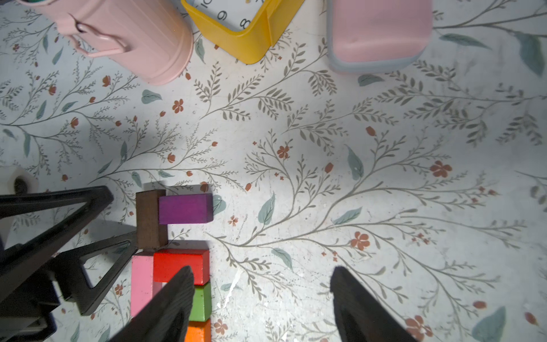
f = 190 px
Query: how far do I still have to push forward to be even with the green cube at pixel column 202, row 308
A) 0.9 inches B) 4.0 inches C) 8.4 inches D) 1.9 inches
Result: D)
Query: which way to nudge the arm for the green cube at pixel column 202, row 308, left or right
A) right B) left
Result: B)
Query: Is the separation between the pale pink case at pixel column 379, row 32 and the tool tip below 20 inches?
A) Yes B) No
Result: A)
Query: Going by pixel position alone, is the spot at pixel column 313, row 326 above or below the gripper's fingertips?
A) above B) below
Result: B)
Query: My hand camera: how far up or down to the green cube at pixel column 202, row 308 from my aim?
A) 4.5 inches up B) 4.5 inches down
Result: B)
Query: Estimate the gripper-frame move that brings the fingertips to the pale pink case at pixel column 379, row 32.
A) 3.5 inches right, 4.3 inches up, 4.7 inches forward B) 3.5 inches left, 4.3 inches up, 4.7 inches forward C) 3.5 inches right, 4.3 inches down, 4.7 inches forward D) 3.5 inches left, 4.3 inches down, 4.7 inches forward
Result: A)
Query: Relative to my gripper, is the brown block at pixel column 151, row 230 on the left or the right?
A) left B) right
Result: A)
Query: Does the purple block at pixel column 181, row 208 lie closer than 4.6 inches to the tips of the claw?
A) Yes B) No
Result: B)
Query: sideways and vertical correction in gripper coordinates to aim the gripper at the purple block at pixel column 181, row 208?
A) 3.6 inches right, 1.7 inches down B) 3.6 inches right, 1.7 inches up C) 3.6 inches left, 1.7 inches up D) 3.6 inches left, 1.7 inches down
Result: D)
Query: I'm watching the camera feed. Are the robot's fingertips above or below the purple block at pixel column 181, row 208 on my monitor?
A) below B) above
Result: A)
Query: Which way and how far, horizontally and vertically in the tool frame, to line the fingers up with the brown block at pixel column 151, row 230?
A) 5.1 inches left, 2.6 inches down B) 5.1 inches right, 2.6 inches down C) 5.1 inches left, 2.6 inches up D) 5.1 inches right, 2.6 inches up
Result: A)
